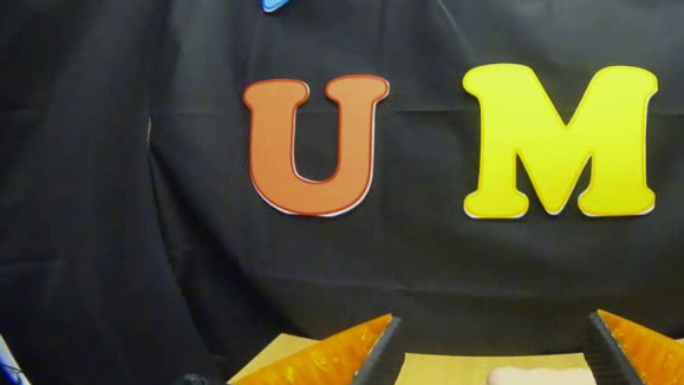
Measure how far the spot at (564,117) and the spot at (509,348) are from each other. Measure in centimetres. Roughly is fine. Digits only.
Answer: 49
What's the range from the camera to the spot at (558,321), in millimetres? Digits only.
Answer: 551
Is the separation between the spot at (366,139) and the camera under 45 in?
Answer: Yes.
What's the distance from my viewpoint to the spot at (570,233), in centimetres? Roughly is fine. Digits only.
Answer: 51
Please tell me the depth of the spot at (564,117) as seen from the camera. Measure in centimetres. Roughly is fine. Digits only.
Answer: 49
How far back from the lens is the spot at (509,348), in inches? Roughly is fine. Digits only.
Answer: 24
